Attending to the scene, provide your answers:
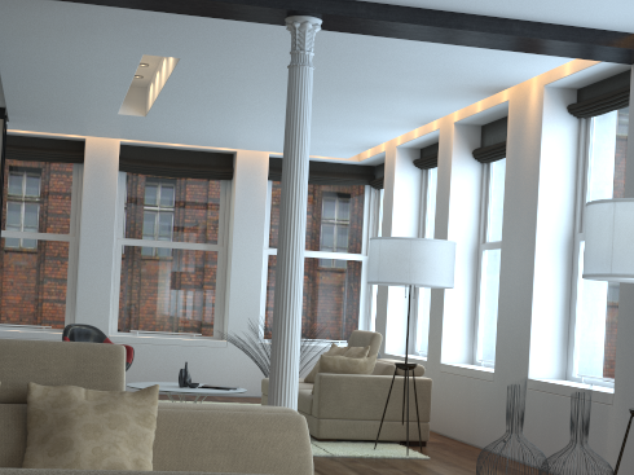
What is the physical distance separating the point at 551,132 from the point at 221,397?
607 cm

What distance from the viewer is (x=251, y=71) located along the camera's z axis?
926 cm

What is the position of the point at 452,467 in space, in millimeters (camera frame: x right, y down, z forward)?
(1014, 1726, 8526)

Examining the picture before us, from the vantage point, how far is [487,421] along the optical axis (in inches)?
385

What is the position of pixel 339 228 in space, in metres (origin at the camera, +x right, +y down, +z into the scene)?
(0.29, -0.11, 14.74)

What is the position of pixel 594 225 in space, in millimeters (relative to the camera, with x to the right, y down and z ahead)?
(1322, -54, 5491)

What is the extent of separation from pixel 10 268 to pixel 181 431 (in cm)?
966

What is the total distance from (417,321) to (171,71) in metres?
4.67

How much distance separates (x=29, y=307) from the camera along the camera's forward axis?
541 inches

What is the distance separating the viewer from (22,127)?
1305 cm

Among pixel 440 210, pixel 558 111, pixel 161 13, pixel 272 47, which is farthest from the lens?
pixel 440 210

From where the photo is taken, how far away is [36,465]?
425 centimetres

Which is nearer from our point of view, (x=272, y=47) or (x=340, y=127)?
(x=272, y=47)

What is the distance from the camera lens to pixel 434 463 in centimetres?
869

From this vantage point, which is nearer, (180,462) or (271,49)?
(180,462)

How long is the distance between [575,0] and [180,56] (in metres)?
3.28

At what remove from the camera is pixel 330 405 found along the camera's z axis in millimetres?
9598

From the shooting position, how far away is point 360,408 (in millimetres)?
9651

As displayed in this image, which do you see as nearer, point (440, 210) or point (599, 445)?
point (599, 445)

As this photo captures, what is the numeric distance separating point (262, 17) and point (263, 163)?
710 centimetres

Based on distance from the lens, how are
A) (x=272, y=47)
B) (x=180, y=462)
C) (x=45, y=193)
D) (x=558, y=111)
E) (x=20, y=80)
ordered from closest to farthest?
(x=180, y=462)
(x=272, y=47)
(x=558, y=111)
(x=20, y=80)
(x=45, y=193)

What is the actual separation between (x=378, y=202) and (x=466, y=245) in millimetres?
3710

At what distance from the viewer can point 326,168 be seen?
48.0ft
